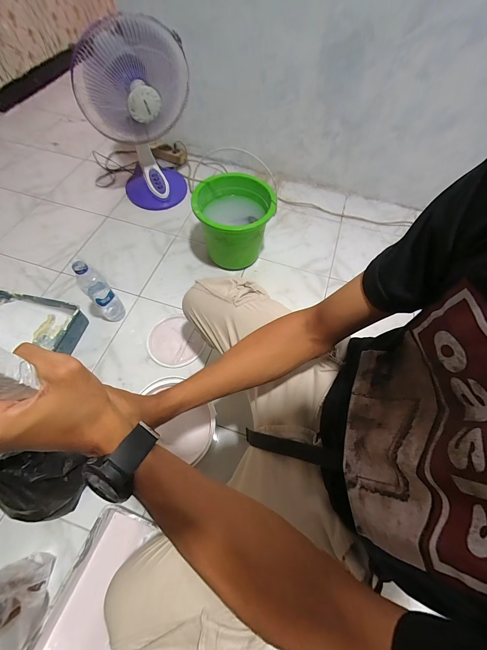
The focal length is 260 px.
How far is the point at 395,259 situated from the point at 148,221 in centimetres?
102.8

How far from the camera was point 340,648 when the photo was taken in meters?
0.192

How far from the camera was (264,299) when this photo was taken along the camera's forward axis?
0.583 meters

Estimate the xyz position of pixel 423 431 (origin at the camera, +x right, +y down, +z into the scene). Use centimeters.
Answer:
(17.2, 10.2, 25.2)

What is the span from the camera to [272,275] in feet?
3.142

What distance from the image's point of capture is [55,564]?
573mm

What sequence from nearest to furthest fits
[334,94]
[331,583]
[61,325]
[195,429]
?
[331,583] → [195,429] → [61,325] → [334,94]

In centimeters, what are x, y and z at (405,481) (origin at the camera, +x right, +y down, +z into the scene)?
(15.5, 15.0, 25.3)

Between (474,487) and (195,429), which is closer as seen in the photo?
(474,487)

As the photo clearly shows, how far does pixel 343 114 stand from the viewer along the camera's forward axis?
100.2cm

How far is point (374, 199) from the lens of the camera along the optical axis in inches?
46.40

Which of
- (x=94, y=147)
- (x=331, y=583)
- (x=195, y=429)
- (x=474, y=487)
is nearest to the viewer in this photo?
(x=474, y=487)

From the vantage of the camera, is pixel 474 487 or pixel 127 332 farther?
pixel 127 332

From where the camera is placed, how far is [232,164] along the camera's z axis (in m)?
1.252

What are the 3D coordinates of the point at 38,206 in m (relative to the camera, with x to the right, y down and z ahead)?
(-0.860, -0.499, 1.107)

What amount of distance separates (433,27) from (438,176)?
0.425 metres

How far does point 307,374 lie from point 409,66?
1.066 m

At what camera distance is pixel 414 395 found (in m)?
0.293

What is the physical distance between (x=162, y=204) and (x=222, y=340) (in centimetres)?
81.5

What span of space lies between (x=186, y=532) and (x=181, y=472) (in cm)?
4.5

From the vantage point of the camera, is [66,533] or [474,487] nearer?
[474,487]

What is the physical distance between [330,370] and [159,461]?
0.321m

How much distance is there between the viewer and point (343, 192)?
3.908 feet
